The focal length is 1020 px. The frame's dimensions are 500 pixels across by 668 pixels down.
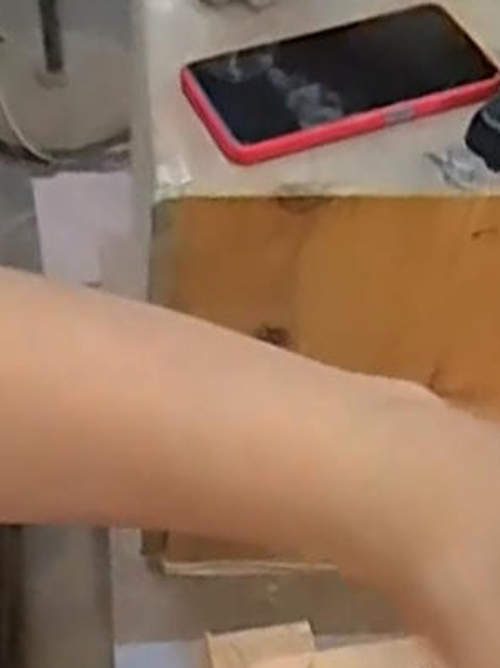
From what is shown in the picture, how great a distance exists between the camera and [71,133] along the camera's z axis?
2.115 metres

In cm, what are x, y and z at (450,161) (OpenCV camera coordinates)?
(10.2, -8.5, 55.1)

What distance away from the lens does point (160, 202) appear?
0.530m

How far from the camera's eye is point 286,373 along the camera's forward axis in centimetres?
26.7

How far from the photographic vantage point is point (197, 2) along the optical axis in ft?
2.051

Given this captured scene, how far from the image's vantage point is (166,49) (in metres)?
0.587

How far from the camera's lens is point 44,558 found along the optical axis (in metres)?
1.369

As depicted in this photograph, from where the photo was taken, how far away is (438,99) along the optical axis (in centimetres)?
57.6

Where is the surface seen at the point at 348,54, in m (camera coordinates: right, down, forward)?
(0.055, -0.157, 0.631)

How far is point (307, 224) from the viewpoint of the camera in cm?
53.2

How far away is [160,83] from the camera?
0.577 metres

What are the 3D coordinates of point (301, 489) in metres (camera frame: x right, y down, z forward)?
(0.013, 0.038, 0.246)
